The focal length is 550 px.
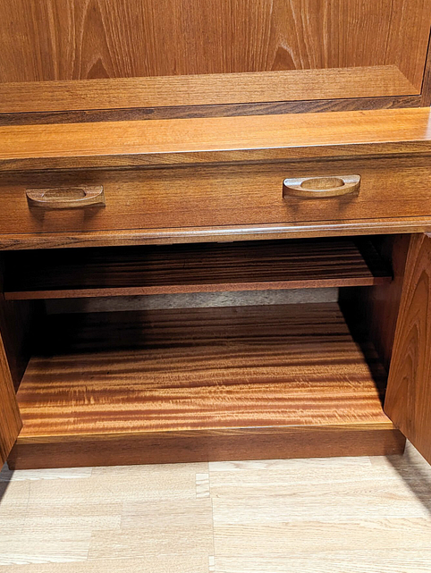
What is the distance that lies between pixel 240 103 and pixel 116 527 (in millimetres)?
872

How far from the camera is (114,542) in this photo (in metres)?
1.04

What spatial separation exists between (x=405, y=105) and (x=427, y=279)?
369mm

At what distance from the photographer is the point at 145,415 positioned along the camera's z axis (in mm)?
1183

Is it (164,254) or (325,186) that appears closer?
(325,186)

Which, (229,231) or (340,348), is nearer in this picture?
(229,231)

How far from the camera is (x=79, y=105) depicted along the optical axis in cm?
106

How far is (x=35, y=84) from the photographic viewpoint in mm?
1041

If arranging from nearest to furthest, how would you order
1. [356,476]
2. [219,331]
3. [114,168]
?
[114,168]
[356,476]
[219,331]

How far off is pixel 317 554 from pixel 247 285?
52cm

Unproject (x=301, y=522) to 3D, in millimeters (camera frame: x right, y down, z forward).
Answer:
(169, 464, 1072)

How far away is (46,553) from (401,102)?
1.11 metres

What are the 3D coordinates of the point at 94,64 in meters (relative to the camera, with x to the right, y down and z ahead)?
(-0.23, -0.42, 1.04)

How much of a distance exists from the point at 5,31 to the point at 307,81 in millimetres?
573

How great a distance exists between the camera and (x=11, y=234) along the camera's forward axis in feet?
3.22

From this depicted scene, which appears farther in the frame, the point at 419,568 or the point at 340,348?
the point at 340,348

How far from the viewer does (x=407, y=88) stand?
1.08 m

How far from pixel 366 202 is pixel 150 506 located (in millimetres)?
735

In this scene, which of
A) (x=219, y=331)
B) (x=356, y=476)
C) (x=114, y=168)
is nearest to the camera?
(x=114, y=168)

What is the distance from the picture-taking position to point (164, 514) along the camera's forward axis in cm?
109

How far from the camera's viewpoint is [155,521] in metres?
1.08

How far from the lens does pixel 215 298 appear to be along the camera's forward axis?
154 centimetres

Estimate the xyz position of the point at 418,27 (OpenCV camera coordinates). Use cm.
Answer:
(38, -48, 104)
